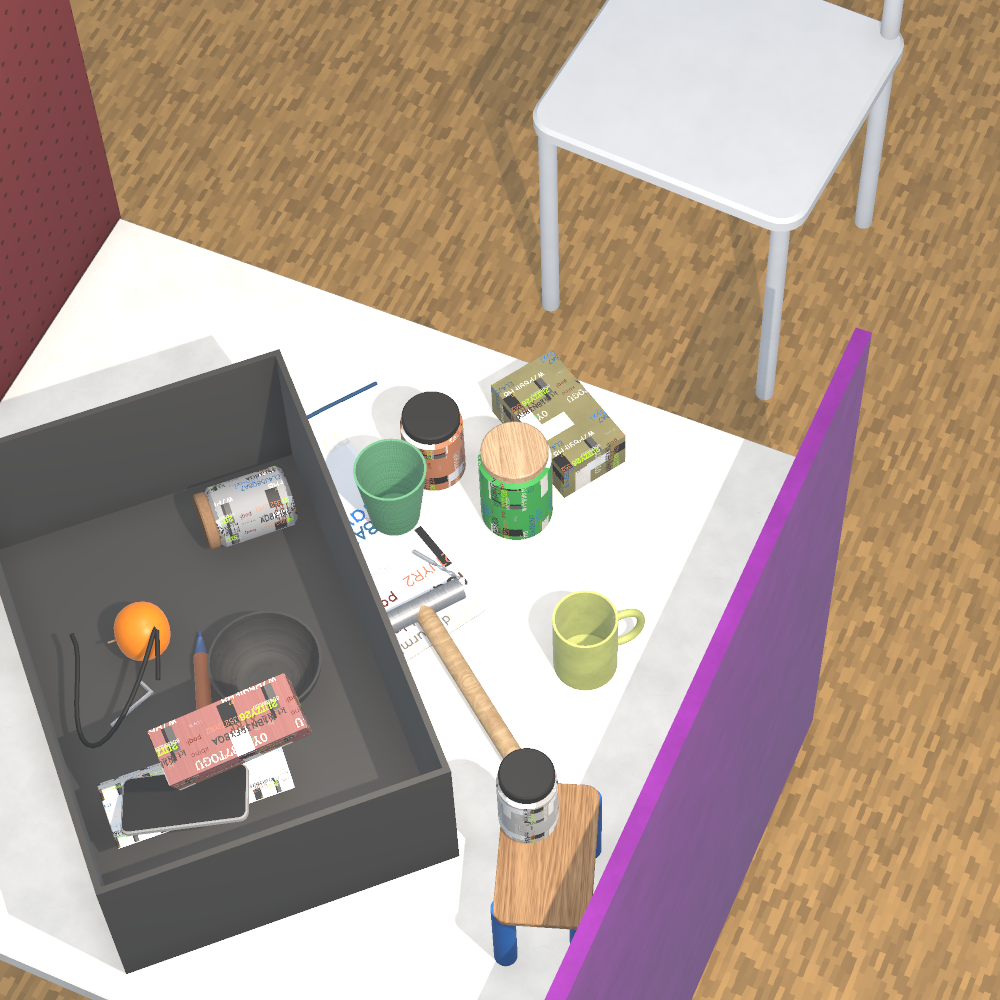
The z-distance from the camera to pixel (123, 562) is 3.3 meters.
The jar at (436, 437) appears at a camera distance of 3.3 meters.
The depth of the mug at (589, 638) is 3.3 meters.
The camera is separated from the box at (229, 732) by 2.9 meters.
Relative to the camera, the phone at (184, 805) sits at a depth of 3.0 meters.
In this image, the depth of pixel (367, 811) is roughly 2.9 meters.
